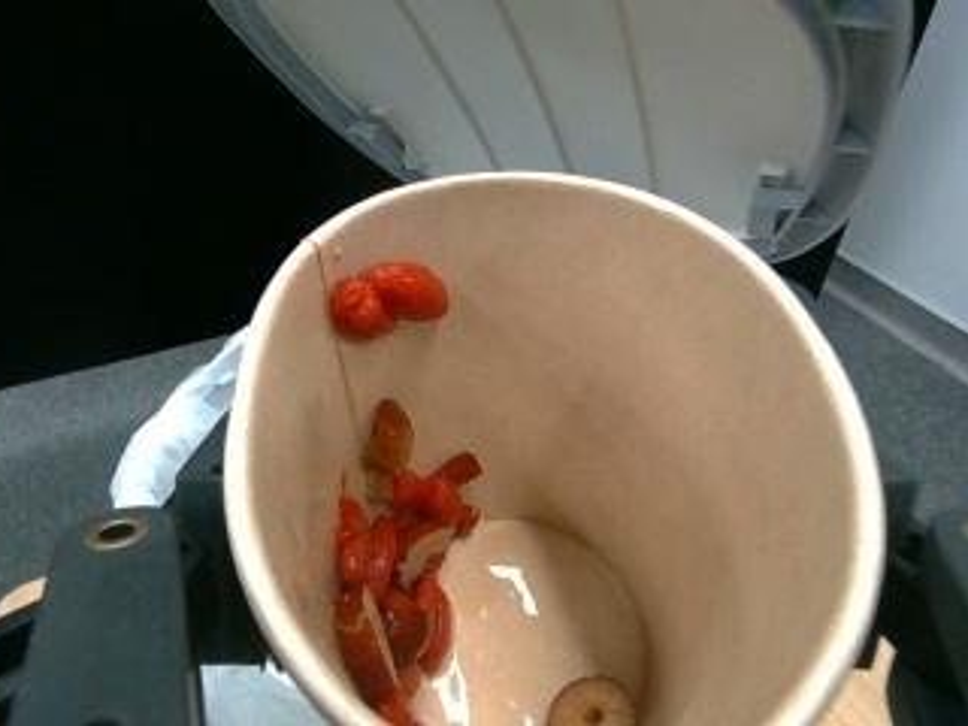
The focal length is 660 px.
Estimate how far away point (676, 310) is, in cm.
10.3
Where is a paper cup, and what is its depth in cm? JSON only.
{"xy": [624, 367], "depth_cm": 12.2}
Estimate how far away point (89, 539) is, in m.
0.067
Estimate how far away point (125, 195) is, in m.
1.096
